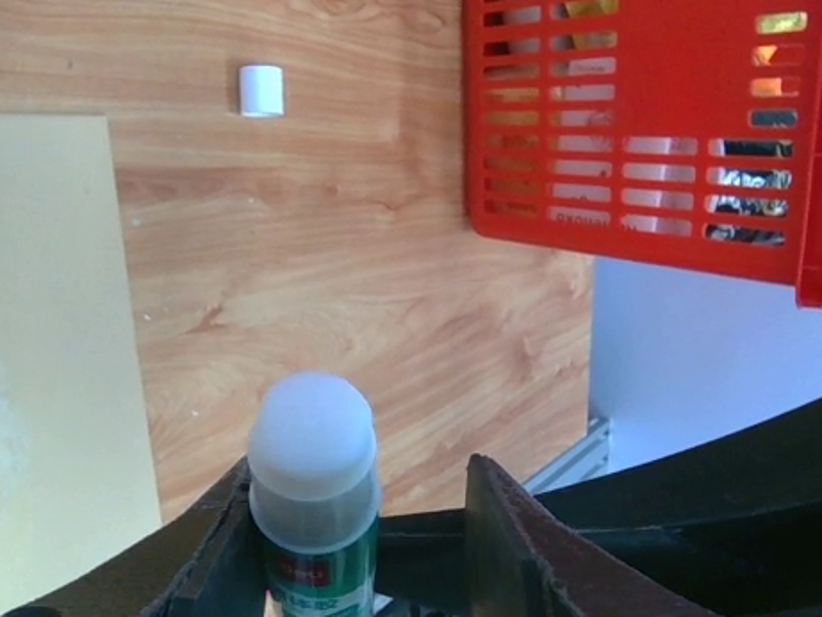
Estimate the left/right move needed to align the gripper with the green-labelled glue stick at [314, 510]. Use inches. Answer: left: 0.3 inches
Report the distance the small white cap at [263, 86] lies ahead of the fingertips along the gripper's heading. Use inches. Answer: 9.6 inches
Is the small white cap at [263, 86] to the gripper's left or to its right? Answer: left
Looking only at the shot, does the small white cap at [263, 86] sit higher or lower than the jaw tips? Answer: higher
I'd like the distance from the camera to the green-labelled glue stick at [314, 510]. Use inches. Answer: 4.3 inches
